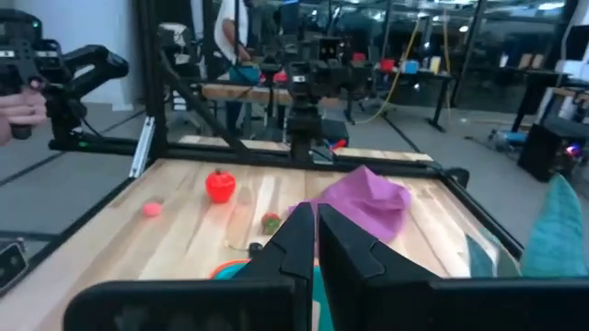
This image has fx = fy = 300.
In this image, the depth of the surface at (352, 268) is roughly 0.063 metres.
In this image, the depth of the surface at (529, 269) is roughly 0.241 metres.
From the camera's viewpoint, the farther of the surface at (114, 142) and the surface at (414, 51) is the surface at (414, 51).
